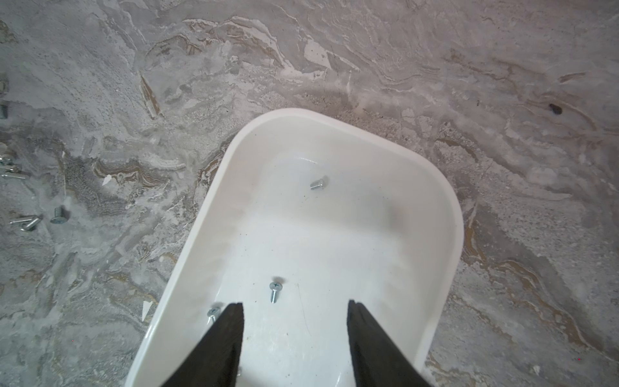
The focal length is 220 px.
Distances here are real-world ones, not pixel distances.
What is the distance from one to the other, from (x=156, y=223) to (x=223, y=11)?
0.231 m

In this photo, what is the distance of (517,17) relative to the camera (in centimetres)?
21.5

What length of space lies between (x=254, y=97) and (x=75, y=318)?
0.282 metres

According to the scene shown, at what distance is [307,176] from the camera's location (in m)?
0.213

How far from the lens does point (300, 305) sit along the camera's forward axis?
0.201m

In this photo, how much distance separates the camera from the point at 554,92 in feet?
0.671

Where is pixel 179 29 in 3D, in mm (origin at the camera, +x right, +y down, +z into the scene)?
(-136, -173, 249)

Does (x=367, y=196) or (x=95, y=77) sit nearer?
(x=367, y=196)

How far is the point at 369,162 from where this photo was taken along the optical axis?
0.568ft

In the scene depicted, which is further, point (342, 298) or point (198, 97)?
point (198, 97)

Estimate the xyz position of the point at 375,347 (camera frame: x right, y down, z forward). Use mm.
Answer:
(24, 45, 67)

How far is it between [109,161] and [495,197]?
1.291 feet

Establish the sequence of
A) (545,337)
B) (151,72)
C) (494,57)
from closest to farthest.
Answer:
(545,337) < (494,57) < (151,72)

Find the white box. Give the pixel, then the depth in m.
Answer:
(342, 200), 0.208 m

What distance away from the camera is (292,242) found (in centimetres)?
20.8

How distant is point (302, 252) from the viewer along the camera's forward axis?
0.206 m

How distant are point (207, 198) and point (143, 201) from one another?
12.7 cm

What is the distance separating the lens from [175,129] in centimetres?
23.6
